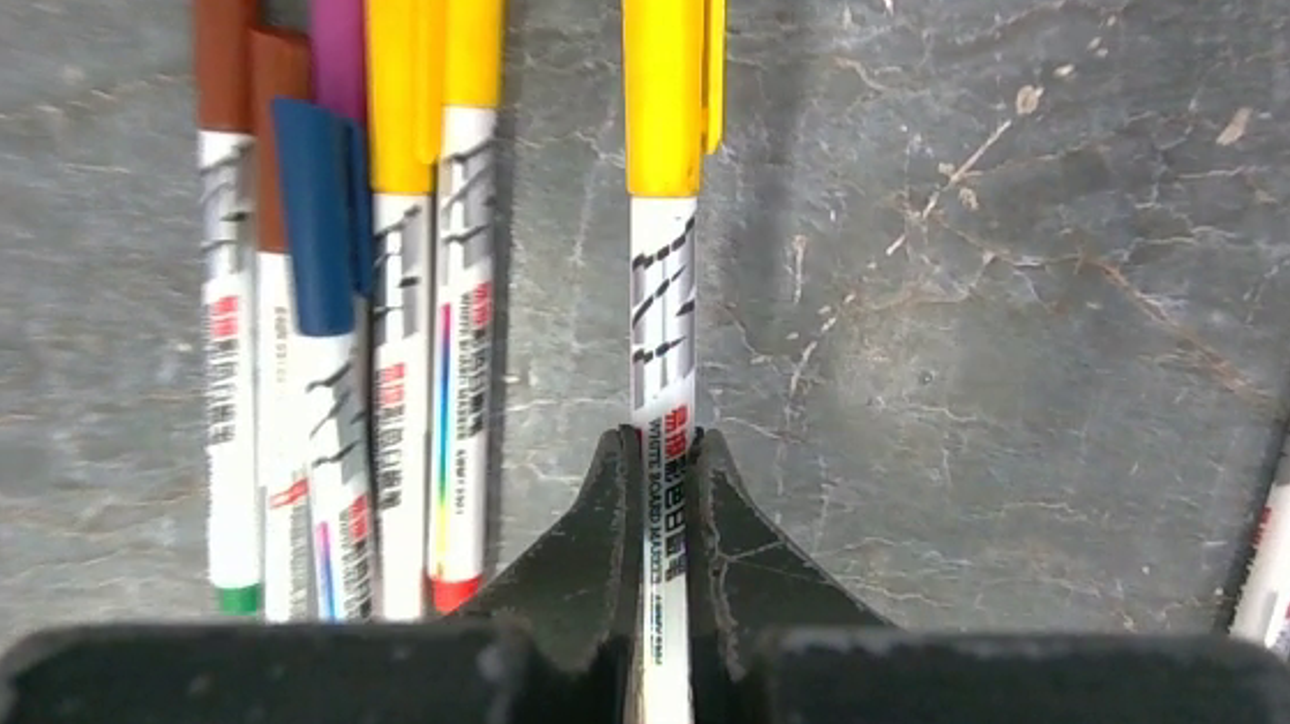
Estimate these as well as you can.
The blue cap at 308,132 has a depth from the camera of 0.154 metres.
The Euclidean distance from the blue cap at 308,132 to the purple cap at 340,58 measures 0.017 metres.
Physically, the blue cap at 308,132 is about 0.041 metres in length.
The blue cap at 308,132 is roughly 0.011 metres across.
Relative to the camera, the purple cap at 340,58 sits at a depth of 0.161 metres.
